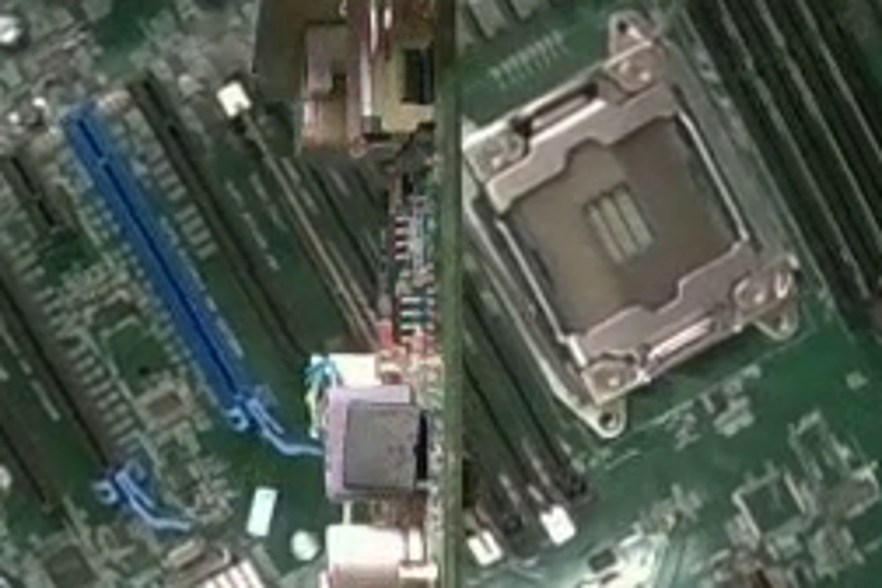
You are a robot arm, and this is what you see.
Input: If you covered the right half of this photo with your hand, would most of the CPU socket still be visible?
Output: No.
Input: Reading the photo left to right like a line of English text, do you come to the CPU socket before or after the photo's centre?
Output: After.
